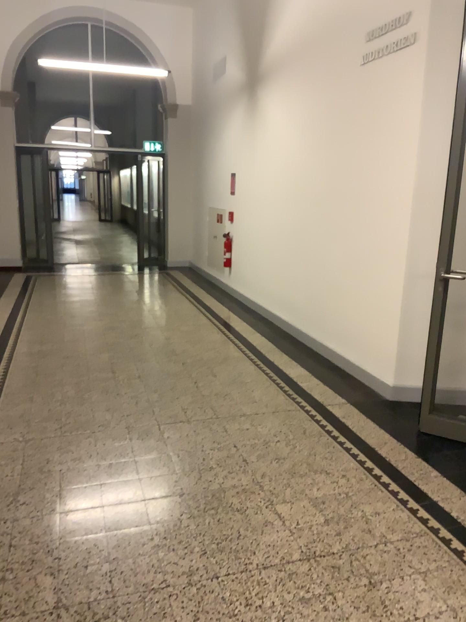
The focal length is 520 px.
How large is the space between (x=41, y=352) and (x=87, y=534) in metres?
2.73

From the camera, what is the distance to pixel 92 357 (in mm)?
4625

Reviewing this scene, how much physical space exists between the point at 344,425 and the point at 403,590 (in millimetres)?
1459

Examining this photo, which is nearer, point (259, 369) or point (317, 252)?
point (259, 369)

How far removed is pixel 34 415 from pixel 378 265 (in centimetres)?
271

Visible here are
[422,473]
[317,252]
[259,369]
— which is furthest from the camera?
[317,252]

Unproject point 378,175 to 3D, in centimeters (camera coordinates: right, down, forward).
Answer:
(112, -98, 395)

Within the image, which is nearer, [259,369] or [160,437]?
[160,437]

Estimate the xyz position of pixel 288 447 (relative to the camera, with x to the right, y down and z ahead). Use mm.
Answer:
(343, 863, 3135)

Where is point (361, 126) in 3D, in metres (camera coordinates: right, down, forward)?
(1.03, -1.42, 4.14)

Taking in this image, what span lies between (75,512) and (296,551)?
1039 millimetres

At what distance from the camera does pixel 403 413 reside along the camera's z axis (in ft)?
12.0

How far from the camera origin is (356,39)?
416 cm

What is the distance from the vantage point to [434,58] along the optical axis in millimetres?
3434

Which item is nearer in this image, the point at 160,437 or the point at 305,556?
the point at 305,556

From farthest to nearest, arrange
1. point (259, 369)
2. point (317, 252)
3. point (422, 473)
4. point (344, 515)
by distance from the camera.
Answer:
point (317, 252)
point (259, 369)
point (422, 473)
point (344, 515)

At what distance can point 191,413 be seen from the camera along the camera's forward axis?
3.56 metres

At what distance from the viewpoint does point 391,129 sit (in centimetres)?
378

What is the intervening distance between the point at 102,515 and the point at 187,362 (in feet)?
7.23

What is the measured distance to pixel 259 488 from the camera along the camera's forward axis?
2684 millimetres

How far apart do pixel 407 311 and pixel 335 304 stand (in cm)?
97

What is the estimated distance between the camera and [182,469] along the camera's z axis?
285cm

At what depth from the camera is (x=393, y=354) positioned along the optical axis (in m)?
3.87
